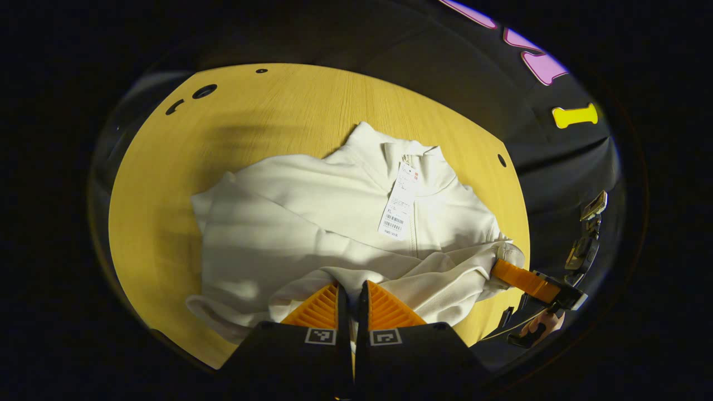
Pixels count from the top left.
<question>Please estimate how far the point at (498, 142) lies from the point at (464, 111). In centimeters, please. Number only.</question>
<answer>24.2</answer>
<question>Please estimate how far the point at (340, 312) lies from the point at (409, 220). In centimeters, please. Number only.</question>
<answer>17.9</answer>
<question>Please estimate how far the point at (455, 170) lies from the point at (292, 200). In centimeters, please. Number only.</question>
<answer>30.8</answer>
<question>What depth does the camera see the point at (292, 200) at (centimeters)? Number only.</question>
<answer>18.4</answer>
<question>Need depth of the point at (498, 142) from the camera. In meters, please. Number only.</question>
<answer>0.474</answer>
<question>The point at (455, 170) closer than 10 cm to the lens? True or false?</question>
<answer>False.</answer>
